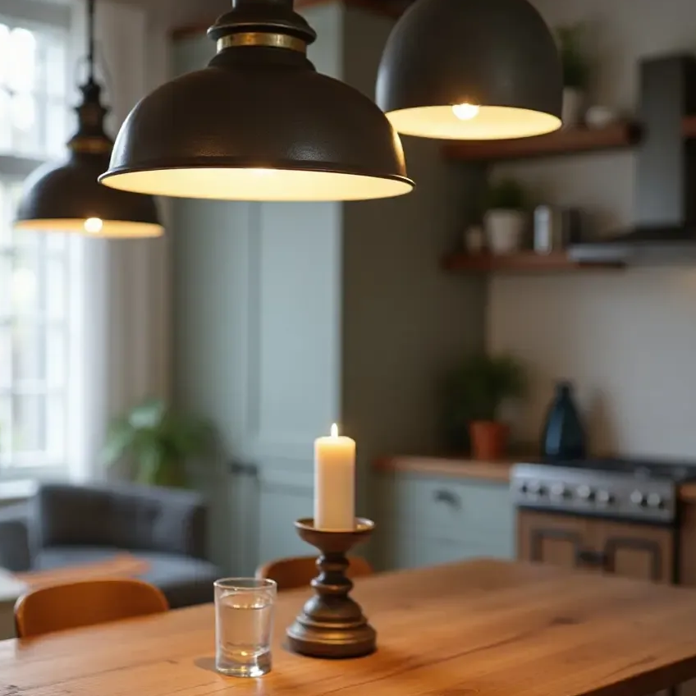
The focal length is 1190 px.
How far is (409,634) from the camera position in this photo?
214 centimetres

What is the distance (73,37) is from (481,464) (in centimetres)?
239

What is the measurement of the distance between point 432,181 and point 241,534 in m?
1.66

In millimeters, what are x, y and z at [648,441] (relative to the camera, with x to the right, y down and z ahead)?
(1174, 363, 4662)

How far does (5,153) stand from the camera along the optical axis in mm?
4693

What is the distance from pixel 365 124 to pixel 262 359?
3.32m

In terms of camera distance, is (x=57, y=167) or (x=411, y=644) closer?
(x=411, y=644)

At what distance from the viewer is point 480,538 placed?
4372mm

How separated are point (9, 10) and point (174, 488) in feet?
6.67

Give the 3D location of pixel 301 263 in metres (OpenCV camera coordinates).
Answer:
(-0.18, -0.33, 4.67)

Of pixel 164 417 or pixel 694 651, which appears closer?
pixel 694 651

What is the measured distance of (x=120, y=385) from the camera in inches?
195

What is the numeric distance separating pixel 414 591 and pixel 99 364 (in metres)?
2.66

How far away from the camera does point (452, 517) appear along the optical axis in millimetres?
4452

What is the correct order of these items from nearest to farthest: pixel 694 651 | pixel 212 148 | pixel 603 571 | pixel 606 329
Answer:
1. pixel 212 148
2. pixel 694 651
3. pixel 603 571
4. pixel 606 329

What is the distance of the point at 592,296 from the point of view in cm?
487

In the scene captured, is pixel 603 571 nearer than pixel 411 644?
No

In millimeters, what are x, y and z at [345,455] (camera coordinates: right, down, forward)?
(-4, 182, 2014)

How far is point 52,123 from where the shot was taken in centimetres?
486

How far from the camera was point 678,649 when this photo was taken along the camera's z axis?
205cm

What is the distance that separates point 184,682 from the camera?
181 cm

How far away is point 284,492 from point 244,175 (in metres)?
3.00

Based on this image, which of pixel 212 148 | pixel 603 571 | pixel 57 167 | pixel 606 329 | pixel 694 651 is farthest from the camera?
pixel 606 329
